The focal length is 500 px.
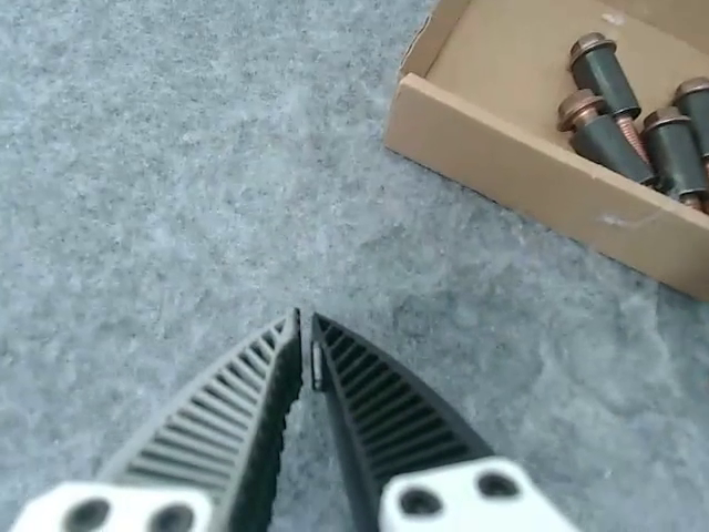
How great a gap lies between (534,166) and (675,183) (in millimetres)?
76

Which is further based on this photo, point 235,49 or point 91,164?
point 235,49

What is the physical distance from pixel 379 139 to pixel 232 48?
0.262ft

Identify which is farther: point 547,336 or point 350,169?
point 350,169

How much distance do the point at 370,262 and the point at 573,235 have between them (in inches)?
3.29

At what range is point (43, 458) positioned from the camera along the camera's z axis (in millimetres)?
152

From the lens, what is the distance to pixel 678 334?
19.4cm

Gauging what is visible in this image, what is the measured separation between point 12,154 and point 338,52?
0.466ft

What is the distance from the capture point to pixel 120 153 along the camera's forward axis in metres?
0.198

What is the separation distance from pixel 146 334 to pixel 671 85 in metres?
0.267

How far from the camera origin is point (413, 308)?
185 mm

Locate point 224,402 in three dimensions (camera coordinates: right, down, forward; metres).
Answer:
(-0.024, 0.025, 0.093)

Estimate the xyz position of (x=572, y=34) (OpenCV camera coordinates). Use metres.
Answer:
(0.110, -0.117, 0.253)

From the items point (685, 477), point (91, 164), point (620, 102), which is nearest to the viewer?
point (685, 477)

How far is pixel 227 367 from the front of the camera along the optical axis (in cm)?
10.4

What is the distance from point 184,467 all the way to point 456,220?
150mm

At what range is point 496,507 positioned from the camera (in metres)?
0.070

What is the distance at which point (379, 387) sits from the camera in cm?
10.0

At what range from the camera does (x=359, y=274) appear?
188 mm

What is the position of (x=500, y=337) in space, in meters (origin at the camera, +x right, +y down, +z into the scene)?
(0.054, 0.026, 0.185)

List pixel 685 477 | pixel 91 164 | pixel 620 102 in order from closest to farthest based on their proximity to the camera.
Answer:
pixel 685 477 → pixel 91 164 → pixel 620 102

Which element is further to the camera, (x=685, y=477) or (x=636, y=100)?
(x=636, y=100)

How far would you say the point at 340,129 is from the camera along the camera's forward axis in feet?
0.706
